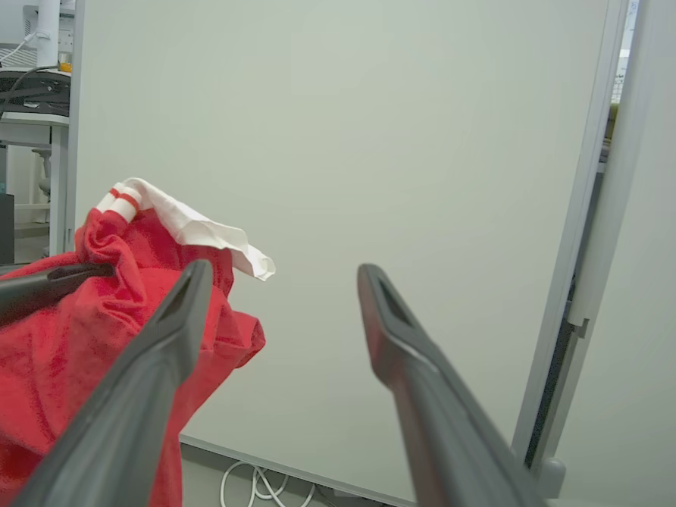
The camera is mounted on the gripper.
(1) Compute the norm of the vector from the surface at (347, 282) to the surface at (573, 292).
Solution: 0.37 m
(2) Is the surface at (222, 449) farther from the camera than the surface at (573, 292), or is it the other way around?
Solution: The surface at (222, 449)
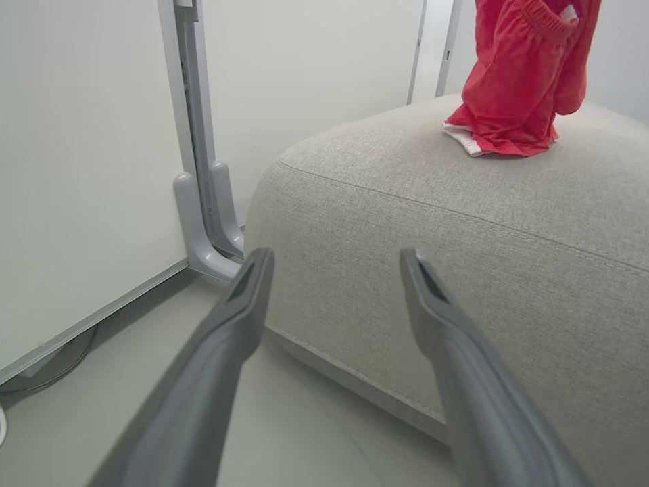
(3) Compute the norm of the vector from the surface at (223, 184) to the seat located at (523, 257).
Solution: 0.55 m
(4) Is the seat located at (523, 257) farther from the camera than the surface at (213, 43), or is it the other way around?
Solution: The surface at (213, 43)
